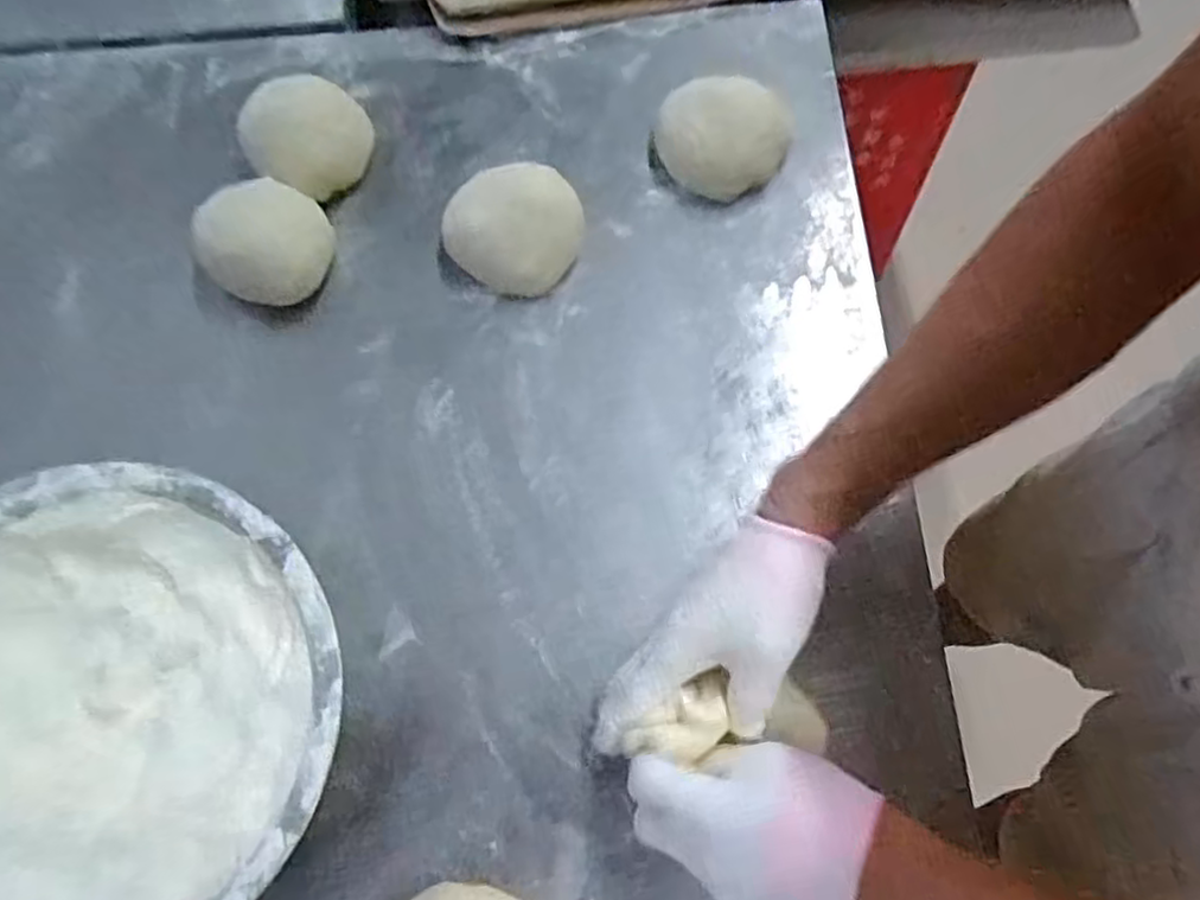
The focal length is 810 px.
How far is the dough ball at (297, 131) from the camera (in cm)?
62.1
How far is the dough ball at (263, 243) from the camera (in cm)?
60.3
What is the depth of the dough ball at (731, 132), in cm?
63.0
